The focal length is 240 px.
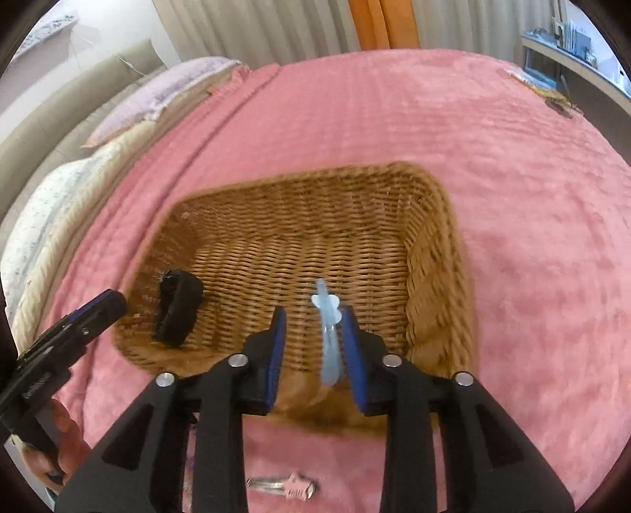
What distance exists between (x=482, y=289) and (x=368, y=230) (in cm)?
11.5

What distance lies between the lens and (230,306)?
21.2 cm

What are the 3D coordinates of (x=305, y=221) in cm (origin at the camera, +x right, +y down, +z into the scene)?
(-0.9, -3.2, 22.7)

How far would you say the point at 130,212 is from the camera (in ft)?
1.311

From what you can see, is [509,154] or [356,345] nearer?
[356,345]

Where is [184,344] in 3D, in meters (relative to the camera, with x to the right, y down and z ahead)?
(-0.120, 0.081, 0.192)

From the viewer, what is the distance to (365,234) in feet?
0.708

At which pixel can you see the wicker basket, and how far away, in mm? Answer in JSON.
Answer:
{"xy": [430, 237], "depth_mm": 155}

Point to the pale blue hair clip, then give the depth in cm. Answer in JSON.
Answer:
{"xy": [329, 339], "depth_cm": 16.3}

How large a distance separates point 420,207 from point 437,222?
0.095 ft

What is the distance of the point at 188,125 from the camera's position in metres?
0.612

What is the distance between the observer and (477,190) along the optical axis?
21.7 centimetres

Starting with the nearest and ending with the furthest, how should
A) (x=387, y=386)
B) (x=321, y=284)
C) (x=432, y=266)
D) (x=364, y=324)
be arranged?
(x=387, y=386)
(x=432, y=266)
(x=364, y=324)
(x=321, y=284)

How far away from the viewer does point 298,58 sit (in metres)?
1.299

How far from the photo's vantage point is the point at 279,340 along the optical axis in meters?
0.095

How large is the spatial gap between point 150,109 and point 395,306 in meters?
0.840

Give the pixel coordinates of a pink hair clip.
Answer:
(284, 484)

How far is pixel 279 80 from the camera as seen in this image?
0.723m

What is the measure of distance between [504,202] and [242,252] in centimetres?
28.9

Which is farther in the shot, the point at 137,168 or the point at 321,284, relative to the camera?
the point at 137,168
